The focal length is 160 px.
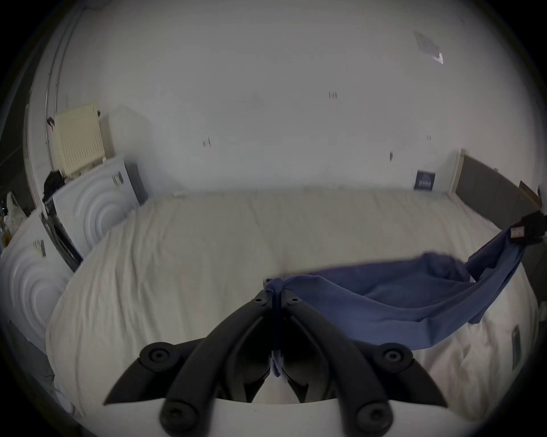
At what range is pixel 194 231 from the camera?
509 mm

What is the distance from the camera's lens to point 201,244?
448mm

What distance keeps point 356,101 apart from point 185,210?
0.937 m

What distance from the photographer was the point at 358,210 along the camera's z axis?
544mm

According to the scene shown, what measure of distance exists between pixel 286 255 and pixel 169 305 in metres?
0.304

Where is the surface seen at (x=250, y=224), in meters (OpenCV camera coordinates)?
(-0.074, 0.019, 0.520)

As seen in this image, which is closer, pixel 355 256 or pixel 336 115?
pixel 355 256

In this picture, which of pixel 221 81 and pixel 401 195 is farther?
pixel 401 195

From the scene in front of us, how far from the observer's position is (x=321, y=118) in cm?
64.1

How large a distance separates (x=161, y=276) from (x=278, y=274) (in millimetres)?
305

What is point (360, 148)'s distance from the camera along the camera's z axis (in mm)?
690

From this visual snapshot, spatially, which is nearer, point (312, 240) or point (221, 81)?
point (312, 240)

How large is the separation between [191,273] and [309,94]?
0.826m

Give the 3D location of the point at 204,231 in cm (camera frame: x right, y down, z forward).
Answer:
(-22.8, 4.1, 50.2)

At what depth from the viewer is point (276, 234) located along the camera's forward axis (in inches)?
18.59

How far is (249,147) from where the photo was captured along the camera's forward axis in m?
0.756

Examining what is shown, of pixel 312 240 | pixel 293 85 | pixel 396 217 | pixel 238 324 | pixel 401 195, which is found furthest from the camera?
pixel 401 195

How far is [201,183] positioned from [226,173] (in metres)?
0.176

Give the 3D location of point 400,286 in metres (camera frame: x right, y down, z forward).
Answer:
(0.261, 0.140, 0.248)

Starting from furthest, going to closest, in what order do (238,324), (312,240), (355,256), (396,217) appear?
(396,217) → (312,240) → (355,256) → (238,324)

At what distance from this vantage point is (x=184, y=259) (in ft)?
1.298

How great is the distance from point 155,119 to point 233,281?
3.350 ft

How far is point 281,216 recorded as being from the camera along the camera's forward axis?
550 mm
